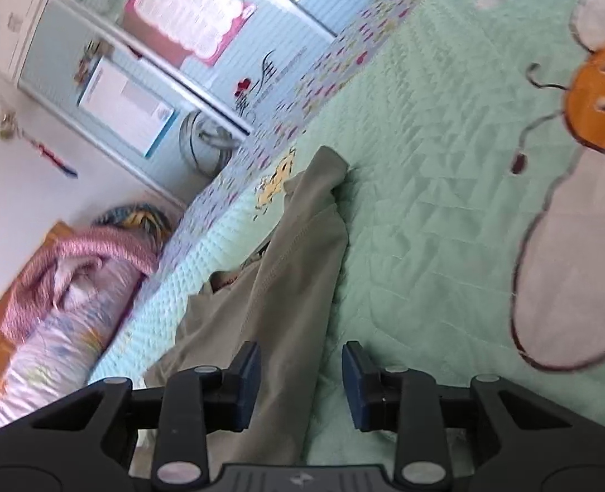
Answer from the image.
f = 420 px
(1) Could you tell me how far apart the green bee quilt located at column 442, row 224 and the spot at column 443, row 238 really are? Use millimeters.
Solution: 9 mm
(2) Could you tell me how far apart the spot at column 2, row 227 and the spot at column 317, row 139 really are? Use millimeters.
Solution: 2065 mm
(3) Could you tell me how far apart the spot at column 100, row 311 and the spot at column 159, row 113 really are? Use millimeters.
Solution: 1437 mm
